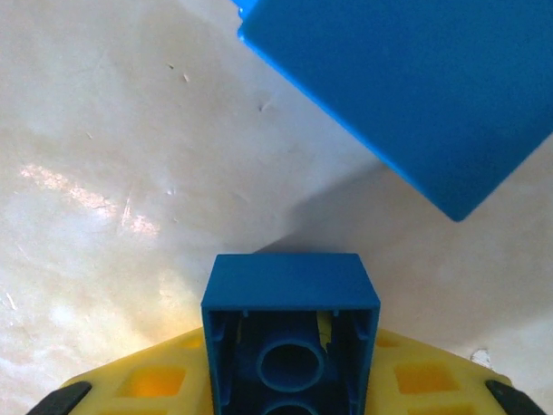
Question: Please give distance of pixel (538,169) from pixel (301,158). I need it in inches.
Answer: I'd say 2.1 inches.

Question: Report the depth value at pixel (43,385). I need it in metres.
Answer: 0.098 metres or so.

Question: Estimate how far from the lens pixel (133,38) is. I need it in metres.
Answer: Maybe 0.068 metres.

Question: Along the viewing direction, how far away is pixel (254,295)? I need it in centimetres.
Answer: The camera is 6.7 centimetres from pixel (254,295).

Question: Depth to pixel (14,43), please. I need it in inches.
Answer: Roughly 2.7 inches from the viewpoint.

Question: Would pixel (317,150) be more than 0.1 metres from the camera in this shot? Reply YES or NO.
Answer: NO

